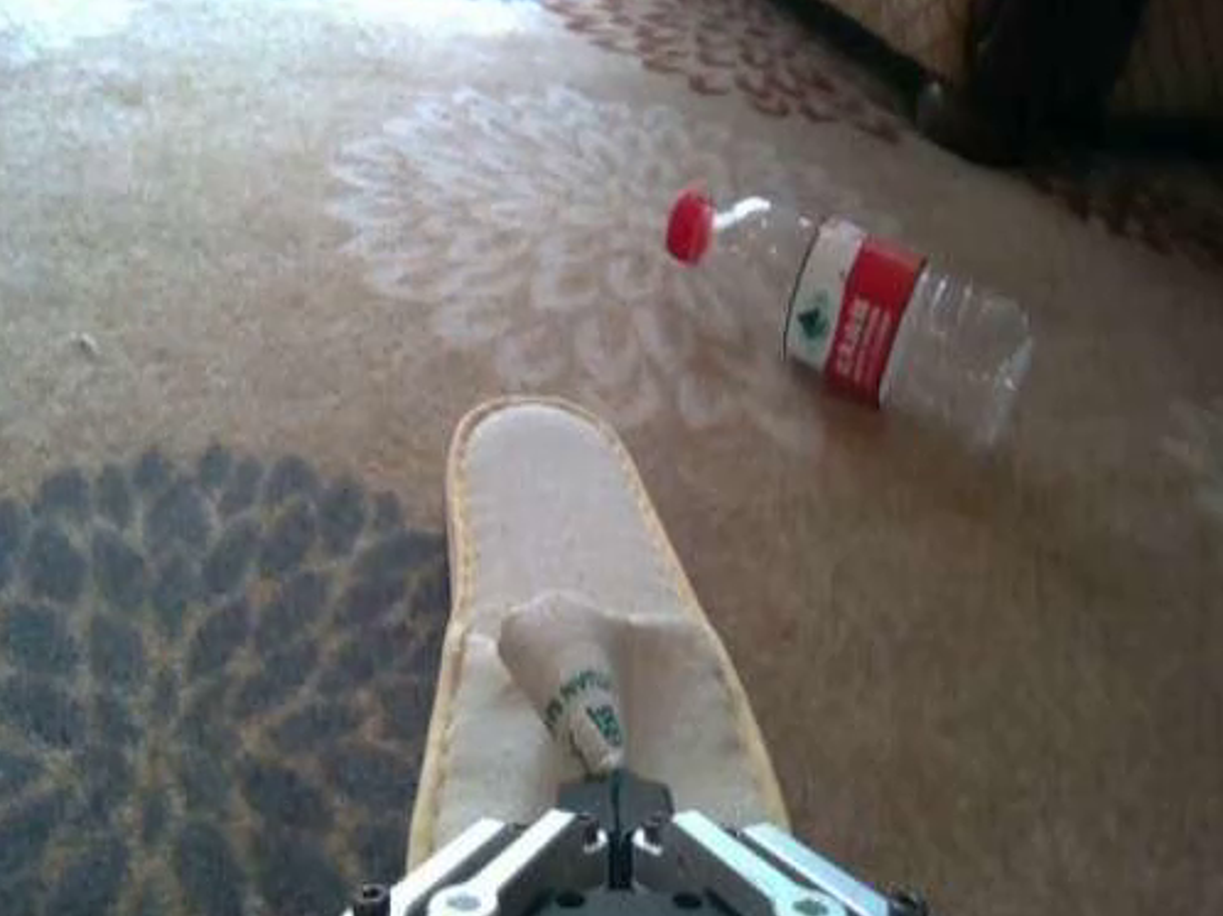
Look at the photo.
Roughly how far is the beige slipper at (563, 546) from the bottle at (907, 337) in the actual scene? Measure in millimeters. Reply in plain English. Estimated: 213 mm.
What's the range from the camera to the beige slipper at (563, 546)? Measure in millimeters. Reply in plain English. That's 300 mm.
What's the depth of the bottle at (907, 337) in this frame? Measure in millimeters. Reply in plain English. It's roughly 401 mm from the lens.
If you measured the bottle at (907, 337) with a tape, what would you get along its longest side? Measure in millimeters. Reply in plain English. 198 mm end to end.
